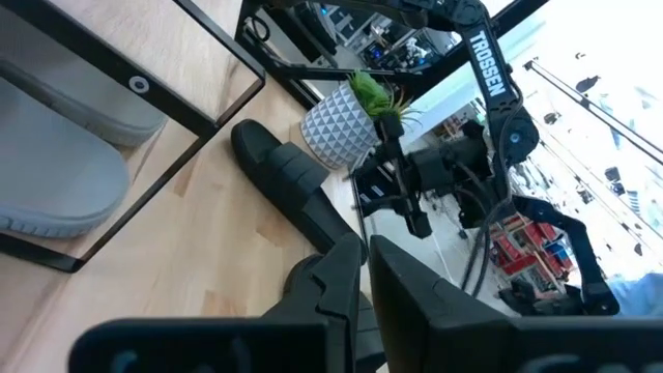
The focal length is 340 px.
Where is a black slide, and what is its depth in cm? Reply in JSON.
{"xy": [284, 172], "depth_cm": 39.6}
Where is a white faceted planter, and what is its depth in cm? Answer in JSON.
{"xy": [339, 134], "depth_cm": 57.9}
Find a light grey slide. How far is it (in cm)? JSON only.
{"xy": [63, 169], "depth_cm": 20.9}
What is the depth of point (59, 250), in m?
0.200
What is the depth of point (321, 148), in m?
0.598
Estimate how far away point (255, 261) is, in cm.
32.3
